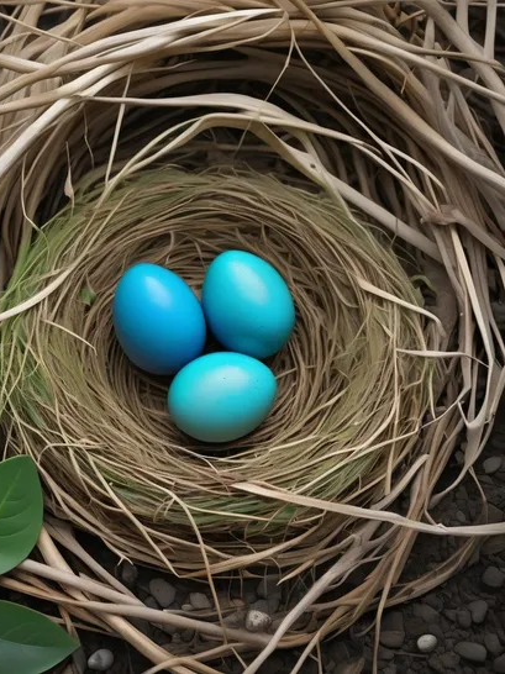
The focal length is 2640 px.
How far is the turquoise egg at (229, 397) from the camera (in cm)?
63.2
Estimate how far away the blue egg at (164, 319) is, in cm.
63.6
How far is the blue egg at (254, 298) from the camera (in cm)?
63.8
